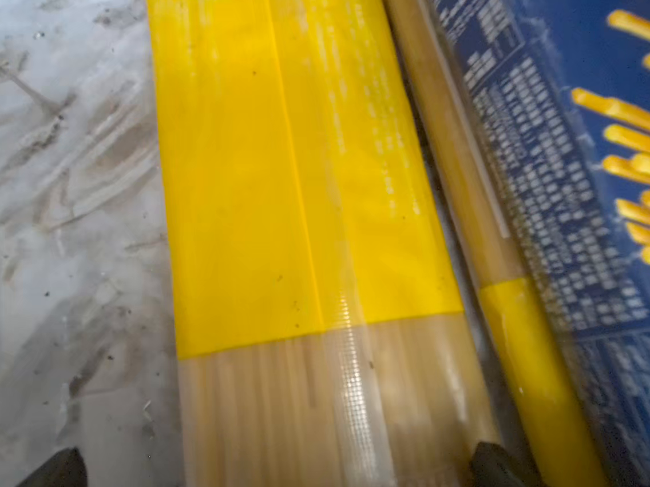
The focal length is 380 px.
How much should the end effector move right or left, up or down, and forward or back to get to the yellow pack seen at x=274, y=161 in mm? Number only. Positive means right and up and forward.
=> +0, +60, +47
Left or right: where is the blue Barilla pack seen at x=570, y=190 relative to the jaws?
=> right
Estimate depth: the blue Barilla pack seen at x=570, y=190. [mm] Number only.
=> 80
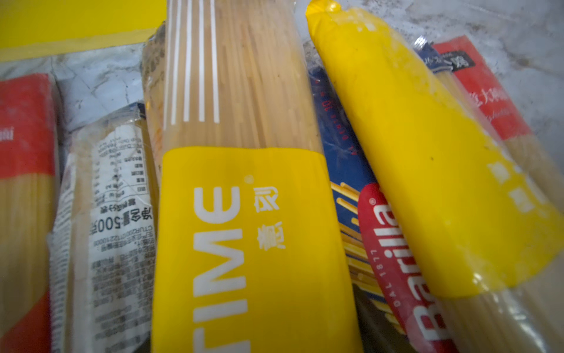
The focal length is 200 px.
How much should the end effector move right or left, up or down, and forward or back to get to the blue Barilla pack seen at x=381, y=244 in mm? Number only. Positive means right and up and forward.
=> +50, +22, +10
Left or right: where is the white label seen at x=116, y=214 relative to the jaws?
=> left
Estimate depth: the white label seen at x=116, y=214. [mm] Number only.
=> 123
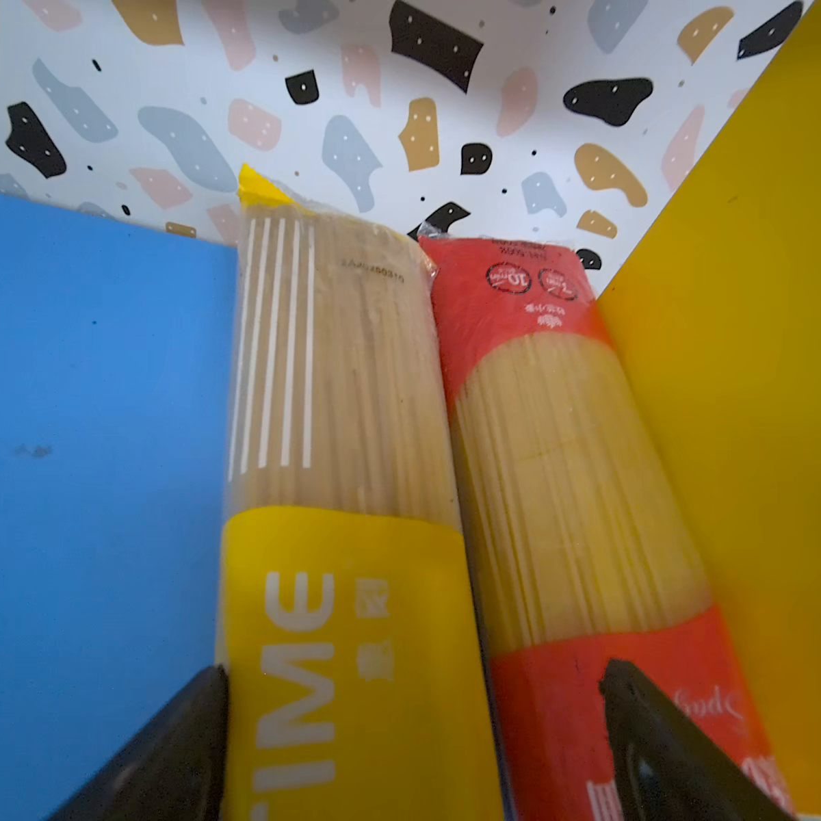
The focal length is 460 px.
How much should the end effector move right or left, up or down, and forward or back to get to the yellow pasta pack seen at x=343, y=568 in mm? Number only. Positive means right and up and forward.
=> -19, +8, +27
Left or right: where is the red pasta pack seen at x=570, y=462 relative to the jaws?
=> right
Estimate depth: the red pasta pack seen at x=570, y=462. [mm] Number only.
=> 157
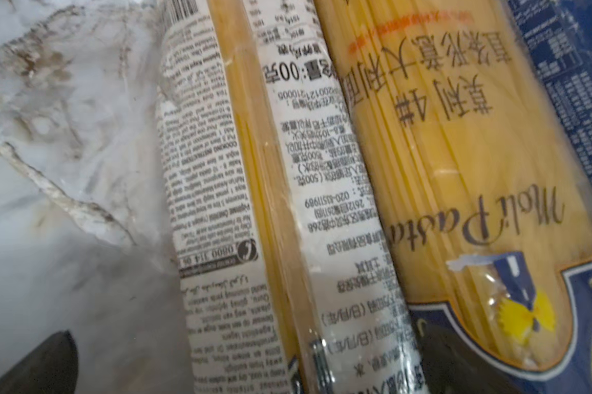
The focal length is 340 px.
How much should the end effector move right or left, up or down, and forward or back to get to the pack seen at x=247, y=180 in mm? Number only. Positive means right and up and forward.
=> -1, +26, +43
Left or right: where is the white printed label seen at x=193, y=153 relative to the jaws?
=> left
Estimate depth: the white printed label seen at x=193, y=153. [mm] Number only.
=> 129
